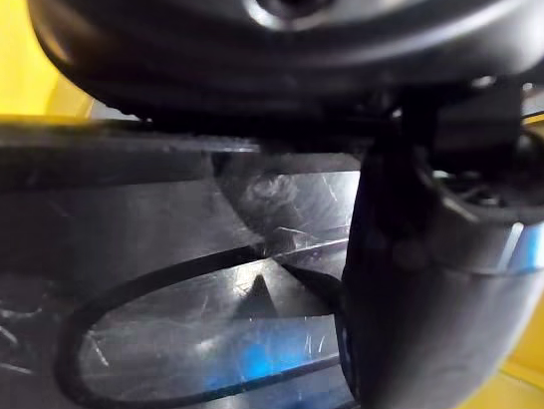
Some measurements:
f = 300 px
How far does the spot at pixel column 123, row 303 sit from the spot at pixel column 70, row 125, in inches? Just the number. Answer: 1.8
If you measured from the camera, would the spot at pixel column 230, row 116 or the spot at pixel column 170, row 351 be closer? Answer: spot at pixel column 230, row 116
How far is the spot at pixel column 94, row 276 from where the picture was taken, in inches? Just the number. Answer: 2.9
